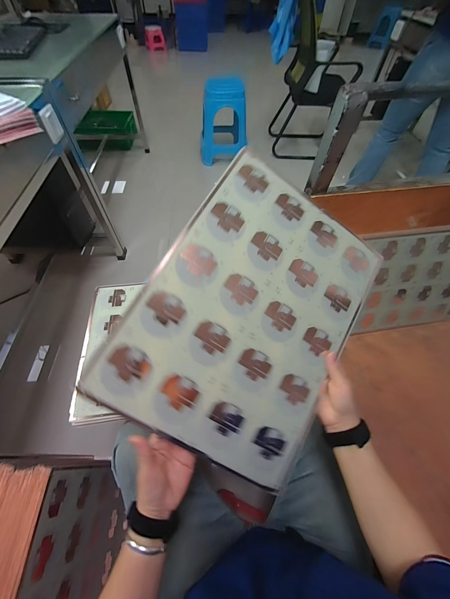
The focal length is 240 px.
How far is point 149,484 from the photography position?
1.032 feet

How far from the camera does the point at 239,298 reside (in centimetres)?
37.3

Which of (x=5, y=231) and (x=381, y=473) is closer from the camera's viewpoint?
(x=381, y=473)

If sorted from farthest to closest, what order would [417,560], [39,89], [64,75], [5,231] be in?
1. [64,75]
2. [39,89]
3. [5,231]
4. [417,560]

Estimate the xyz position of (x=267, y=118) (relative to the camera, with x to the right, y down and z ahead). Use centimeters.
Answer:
(36.4, -155.3, 204.9)

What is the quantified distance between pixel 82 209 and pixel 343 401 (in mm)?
1291

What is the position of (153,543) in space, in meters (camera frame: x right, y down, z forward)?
(-0.094, 0.319, 0.312)

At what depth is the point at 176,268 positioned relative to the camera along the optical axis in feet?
1.15

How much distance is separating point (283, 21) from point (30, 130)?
5.554ft

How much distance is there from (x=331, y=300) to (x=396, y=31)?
2258mm

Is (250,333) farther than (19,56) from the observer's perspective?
No

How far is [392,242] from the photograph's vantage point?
0.64 meters

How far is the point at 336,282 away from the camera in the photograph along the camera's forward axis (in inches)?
16.90

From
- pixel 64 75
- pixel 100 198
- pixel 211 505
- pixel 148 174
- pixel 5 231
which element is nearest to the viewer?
pixel 211 505

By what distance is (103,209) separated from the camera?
1.07m

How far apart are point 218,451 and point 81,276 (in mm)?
1145

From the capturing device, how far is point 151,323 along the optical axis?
332mm

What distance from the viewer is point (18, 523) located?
39.5 cm

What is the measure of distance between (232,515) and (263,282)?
0.49 metres

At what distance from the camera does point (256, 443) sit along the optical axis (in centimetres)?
35.4

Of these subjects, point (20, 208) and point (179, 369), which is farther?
point (20, 208)

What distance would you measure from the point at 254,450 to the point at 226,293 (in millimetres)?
236

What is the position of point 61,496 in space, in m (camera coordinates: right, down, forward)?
(-0.315, 0.380, 0.460)
